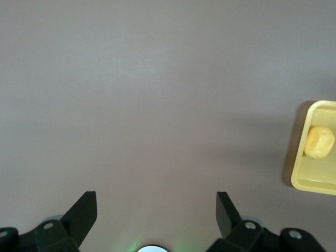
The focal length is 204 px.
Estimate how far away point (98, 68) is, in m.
0.610
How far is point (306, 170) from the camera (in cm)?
59.6
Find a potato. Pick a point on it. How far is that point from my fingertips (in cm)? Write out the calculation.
Where the fingertips would meet: at (156, 205), depth ≈ 16.4 cm
Potato: at (320, 143), depth ≈ 54.4 cm
Forward = object depth - fingertip depth = 54.4 - 16.4 = 38.0 cm
Right of the fingertips ≈ 41.6 cm
Down from the fingertips ≈ -2.2 cm
Straight-line distance = √(forward² + right² + down²) = √(38.0² + 41.6² + (-2.2)²) = 56.4 cm
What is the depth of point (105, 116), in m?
0.635
